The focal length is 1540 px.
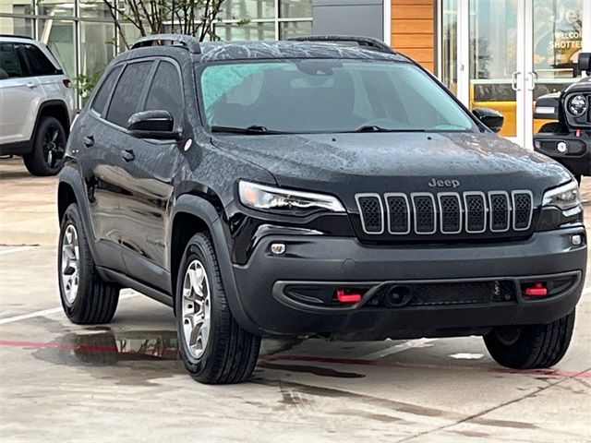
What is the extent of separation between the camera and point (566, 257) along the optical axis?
717cm

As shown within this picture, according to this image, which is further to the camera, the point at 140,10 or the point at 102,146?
the point at 140,10

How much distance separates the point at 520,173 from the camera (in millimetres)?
7207

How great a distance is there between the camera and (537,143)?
52.6 ft

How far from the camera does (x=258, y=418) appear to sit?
260 inches

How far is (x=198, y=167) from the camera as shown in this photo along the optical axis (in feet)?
24.6

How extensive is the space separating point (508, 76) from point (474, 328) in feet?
56.5

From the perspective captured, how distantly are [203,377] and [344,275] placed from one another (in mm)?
958

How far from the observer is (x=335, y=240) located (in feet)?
22.4

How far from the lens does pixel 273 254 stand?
6859 millimetres

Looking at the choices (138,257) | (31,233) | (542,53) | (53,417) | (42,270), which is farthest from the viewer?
(542,53)

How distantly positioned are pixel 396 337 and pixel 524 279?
2.10 feet

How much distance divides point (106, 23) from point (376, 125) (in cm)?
2337

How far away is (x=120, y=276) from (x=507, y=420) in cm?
290

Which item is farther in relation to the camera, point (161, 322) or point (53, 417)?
point (161, 322)

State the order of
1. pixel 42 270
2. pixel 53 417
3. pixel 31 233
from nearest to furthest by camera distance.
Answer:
pixel 53 417 → pixel 42 270 → pixel 31 233

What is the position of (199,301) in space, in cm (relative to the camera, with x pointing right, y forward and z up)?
(-46, 739, -38)

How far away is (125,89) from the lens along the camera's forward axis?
913cm

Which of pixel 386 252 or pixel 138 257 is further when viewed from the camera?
pixel 138 257

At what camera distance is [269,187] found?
6.95 m

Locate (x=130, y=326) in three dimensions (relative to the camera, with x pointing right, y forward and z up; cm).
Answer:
(-100, 936, -64)

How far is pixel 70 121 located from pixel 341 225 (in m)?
16.1

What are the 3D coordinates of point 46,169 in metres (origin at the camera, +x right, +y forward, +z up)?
(-3.59, 22.22, 0.75)
